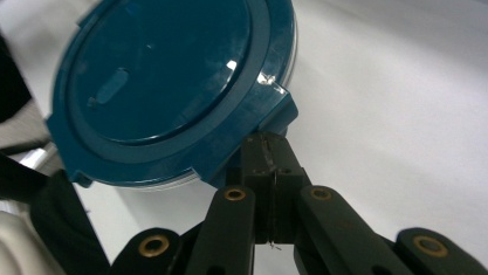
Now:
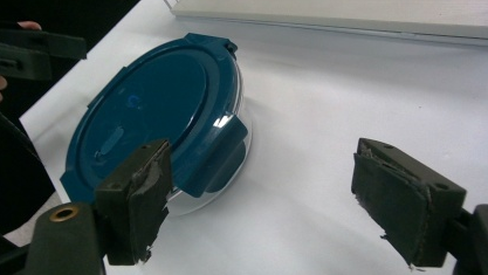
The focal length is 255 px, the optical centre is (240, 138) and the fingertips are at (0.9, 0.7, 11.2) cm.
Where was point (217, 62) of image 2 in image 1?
[266, 0]
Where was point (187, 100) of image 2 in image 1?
[221, 48]
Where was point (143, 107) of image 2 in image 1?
[155, 45]
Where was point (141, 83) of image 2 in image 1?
[152, 10]
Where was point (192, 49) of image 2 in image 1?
out of view
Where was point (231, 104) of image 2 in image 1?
[284, 74]
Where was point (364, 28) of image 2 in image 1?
out of view
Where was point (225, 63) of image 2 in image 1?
[278, 5]
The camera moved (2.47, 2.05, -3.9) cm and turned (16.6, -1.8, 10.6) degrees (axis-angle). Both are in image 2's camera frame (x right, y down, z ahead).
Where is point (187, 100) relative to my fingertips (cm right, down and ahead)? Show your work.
Same point in image 1: (221, 48)
Lens distortion: small
Corrected for the turn = (221, 48) rotated by (-16.6, 1.8, -10.6) degrees = (221, 129)
Shift in x = 221 - 187 = 34 px
Pixels from centre = 221 - 240 = -19 px
Depth = (focal length * move right - pixels from centre * move ahead) / shift = (255 * 2.47 - (-19) * (-3.9)) / 34 = (629.85 - 74.1) / 34 = 555.75 / 34 = 16.3 cm
Right of the camera = (x - centre x) * depth / focal length = (187 - 240) * 16.3 / 255 = -3.4 cm
Down from the camera = (y - centre y) * depth / focal length = (100 - 138) * 16.3 / 255 = -2.4 cm
Offset = (right, down, depth) - fingertips = (-3.4, -2.4, 16.3) - (0.9, 0.7, 11.2) = (-4.3, -3.1, 5.1) cm
Is that point where the fingertips would close? no
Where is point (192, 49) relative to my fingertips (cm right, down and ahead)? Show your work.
Same point in image 1: out of view, so can't triangulate
Estimated depth ~ 19.8 cm
Right of the camera = (x - centre x) * depth / focal length = (192 - 240) * 19.8 / 255 = -3.7 cm
Down from the camera = (y - centre y) * depth / focal length = (49 - 138) * 19.8 / 255 = -6.9 cm
Offset = (right, down, depth) - fingertips = (-3.7, -6.9, 19.8) - (0.9, 0.7, 11.2) = (-4.6, -7.6, 8.6) cm
Is that point where the fingertips would close? no
